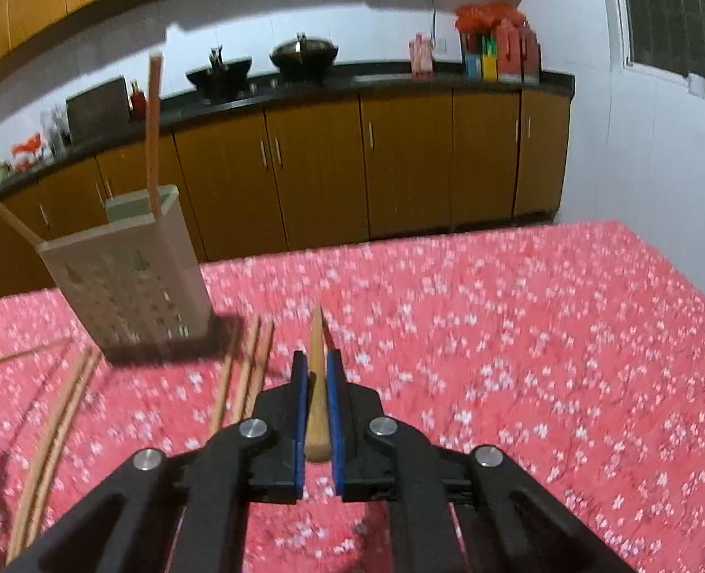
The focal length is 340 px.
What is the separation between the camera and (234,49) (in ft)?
4.606

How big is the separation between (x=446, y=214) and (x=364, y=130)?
0.583 metres

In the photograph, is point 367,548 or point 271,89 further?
point 271,89

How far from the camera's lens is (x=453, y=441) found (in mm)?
214

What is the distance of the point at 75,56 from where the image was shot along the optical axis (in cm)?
112.5

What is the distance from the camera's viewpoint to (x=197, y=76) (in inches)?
46.72

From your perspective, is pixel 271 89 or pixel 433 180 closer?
pixel 271 89

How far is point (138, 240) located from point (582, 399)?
1.203 feet

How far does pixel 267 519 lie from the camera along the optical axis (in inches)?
6.81

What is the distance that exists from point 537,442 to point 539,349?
0.097m

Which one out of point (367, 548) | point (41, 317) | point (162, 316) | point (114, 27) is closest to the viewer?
point (367, 548)

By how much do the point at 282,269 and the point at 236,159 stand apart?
3.443 feet

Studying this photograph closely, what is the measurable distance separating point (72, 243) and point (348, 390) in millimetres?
241

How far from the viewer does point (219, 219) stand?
4.531 feet

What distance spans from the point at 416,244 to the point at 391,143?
107.0 cm

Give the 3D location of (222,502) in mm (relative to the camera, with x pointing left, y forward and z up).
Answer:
(23, 52, -41)

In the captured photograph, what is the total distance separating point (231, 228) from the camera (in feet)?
4.649

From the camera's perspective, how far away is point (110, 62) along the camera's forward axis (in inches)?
48.47

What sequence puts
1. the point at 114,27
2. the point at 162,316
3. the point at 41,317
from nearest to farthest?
the point at 162,316 → the point at 41,317 → the point at 114,27

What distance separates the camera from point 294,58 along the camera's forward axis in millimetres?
1246

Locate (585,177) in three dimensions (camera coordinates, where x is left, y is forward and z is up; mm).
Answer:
(-1258, 1446, 559)

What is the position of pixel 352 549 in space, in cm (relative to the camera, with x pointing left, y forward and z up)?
(-0.5, 15.8, -15.4)

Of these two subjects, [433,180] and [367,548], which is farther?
[433,180]
